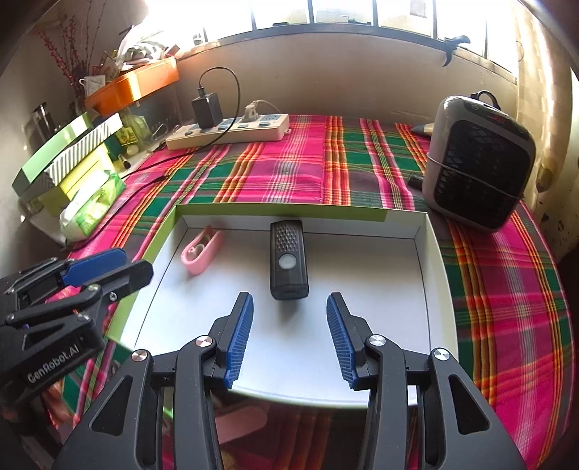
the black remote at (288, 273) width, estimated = 2.6 cm
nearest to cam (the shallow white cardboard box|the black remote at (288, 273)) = the black remote
